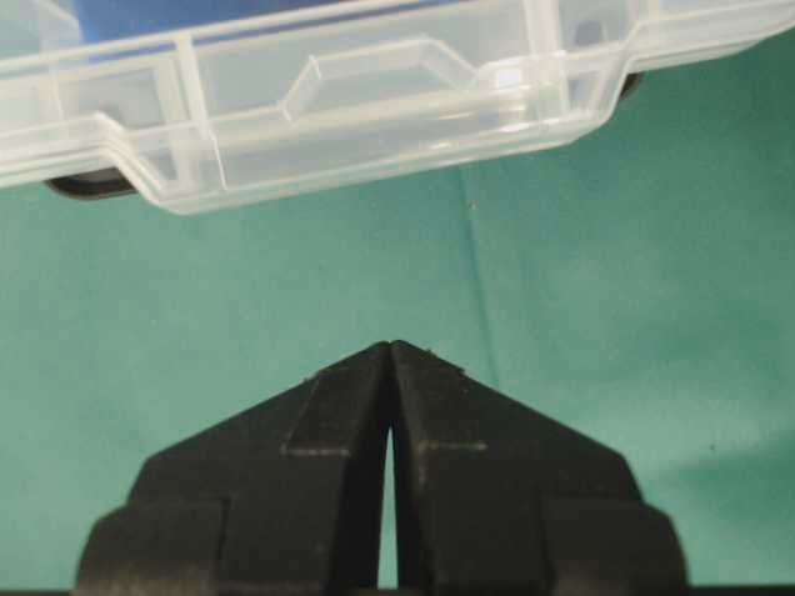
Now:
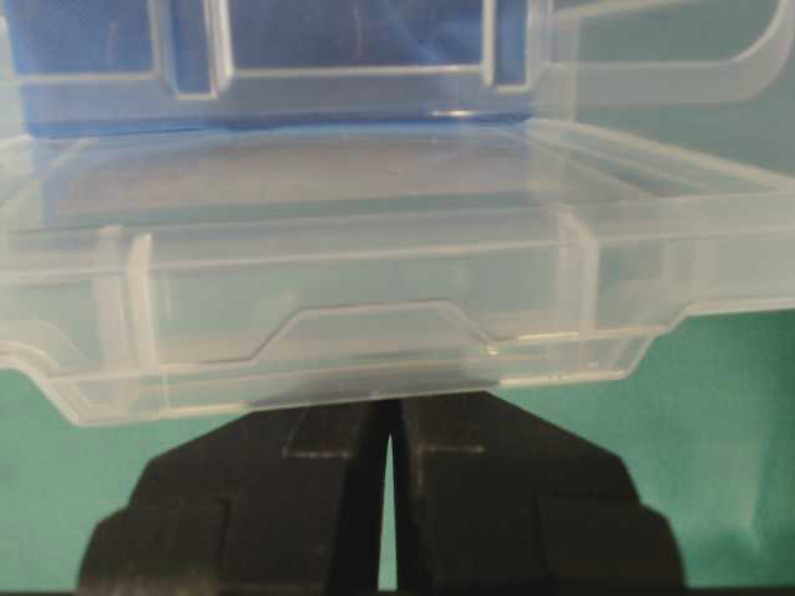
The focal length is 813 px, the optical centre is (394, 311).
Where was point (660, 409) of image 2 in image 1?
[715, 263]
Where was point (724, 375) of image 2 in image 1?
[774, 220]
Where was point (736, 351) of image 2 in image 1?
[782, 194]
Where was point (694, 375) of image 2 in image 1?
[743, 224]
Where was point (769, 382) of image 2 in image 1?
out of view
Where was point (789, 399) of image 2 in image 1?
out of view
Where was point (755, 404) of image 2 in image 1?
out of view
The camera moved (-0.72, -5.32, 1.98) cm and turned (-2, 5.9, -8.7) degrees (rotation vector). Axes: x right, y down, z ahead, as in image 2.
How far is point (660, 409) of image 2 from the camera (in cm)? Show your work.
Same point in image 1: (715, 263)
Lens distortion: small
With the camera's turn undone = (715, 263) rotated by (2, -5.9, 8.7) degrees = (628, 278)
Shift in y = 278 - 409 = -131 px
Pixels from centre = 278 - 311 = -33 px
Depth = (focal length * move down - pixels from centre * move ahead) / shift = (813 * (-5.32) - (-33) * 1.98) / (-131) = (-4325.16 - (-65.34)) / (-131) = -4259.82 / (-131) = 32.5 cm
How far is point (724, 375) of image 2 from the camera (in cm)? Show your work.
Same point in image 1: (774, 220)
Lens distortion: small
With the camera's turn undone = (774, 220) rotated by (2, -5.9, 8.7) degrees = (689, 246)
Shift in y = 246 - 375 = -129 px
Pixels from centre = 246 - 311 = -65 px
Depth = (focal length * move down - pixels from centre * move ahead) / shift = (813 * (-5.32) - (-65) * 1.98) / (-129) = (-4325.16 - (-128.7)) / (-129) = -4196.46 / (-129) = 32.5 cm
